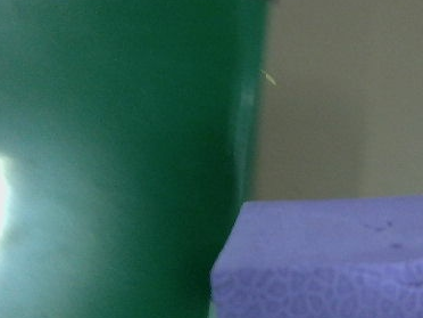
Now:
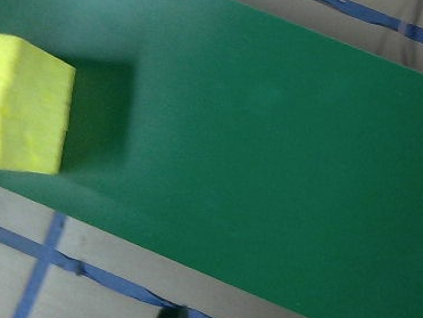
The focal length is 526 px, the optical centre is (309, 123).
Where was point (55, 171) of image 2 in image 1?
out of view
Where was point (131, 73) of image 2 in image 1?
out of view
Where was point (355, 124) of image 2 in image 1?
out of view
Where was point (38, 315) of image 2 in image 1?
out of view
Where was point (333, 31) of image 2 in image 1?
out of view
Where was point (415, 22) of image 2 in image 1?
out of view
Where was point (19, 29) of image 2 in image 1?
out of view
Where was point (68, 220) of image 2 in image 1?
out of view
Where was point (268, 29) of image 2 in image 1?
out of view
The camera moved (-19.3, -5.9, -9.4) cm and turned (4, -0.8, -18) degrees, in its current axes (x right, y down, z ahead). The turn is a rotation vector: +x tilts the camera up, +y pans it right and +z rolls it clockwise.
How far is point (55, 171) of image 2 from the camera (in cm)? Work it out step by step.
Match in image 1: out of view, so can't triangulate
Depth by eye: about 29.5 cm
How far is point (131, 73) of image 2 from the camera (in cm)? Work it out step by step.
Match in image 1: out of view, so can't triangulate
Depth by eye: about 29.9 cm
